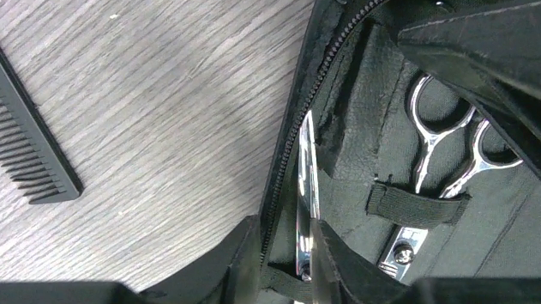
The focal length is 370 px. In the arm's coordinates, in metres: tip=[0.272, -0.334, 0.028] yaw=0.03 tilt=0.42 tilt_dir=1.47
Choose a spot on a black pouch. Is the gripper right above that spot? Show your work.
Black pouch: pixel (497, 228)
Where the gripper would land: (281, 218)
Error right in the image ≈ 0.096 m
Error up in the image ≈ -0.009 m
Image right, in the arm's axes = (cos(yaw), sin(yaw)) = (cos(0.03), sin(0.03)) = (1.000, 0.030)
Image up, in the arm's axes = (-sin(yaw), cos(yaw)) = (-0.030, 1.000)
Move = error right * image right + error up * image up = 0.096 * (1.000, 0.030) + (-0.009) * (-0.030, 1.000) = (0.096, -0.006) m
Goal = tip + move = (0.272, -0.334) + (0.096, -0.006) = (0.368, -0.340) m
Length of the move = sqrt(0.096^2 + (-0.006)^2) = 0.096 m
Lined up (within 0.02 m)? 0.096 >= 0.02, so no
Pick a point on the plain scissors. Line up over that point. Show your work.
Plain scissors: pixel (409, 237)
Where the gripper would land: (281, 218)
Error right in the image ≈ 0.055 m
Error up in the image ≈ -0.010 m
Image right, in the arm's axes = (cos(yaw), sin(yaw)) = (cos(0.03), sin(0.03)) = (1.000, 0.030)
Image up, in the arm's axes = (-sin(yaw), cos(yaw)) = (-0.030, 1.000)
Move = error right * image right + error up * image up = 0.055 * (1.000, 0.030) + (-0.010) * (-0.030, 1.000) = (0.055, -0.008) m
Goal = tip + move = (0.272, -0.334) + (0.055, -0.008) = (0.327, -0.342) m
Length of the move = sqrt(0.055^2 + (-0.008)^2) = 0.056 m
Lined up already (within 0.02 m)? 0.056 >= 0.02, so no
